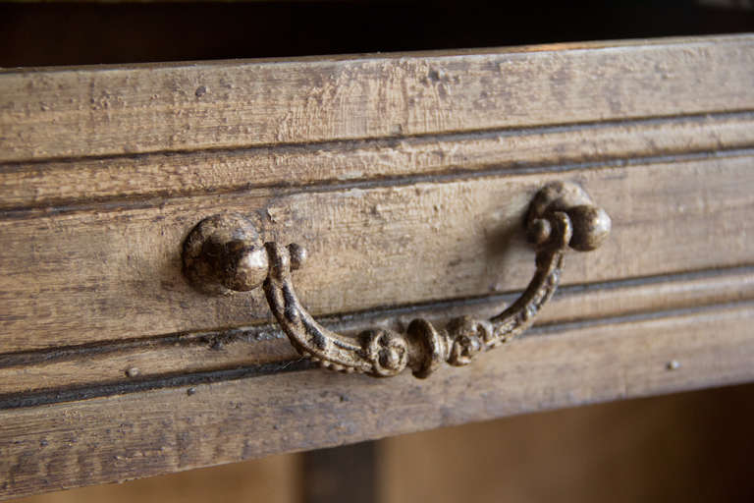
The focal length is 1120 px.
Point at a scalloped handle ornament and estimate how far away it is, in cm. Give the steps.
Position in the image: (381, 347)
Endpoints: (195, 285), (605, 238)
Span in pixels = sqrt((605 - 195)^2 + (285 - 238)^2) = 413 px
True span: about 9.8 cm
Depth = focal length * true span / span in pixels = 1120 * 9.8 / 413 = 26.6 cm
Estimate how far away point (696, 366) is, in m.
0.314
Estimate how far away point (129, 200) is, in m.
0.251
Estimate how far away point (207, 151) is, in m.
0.254
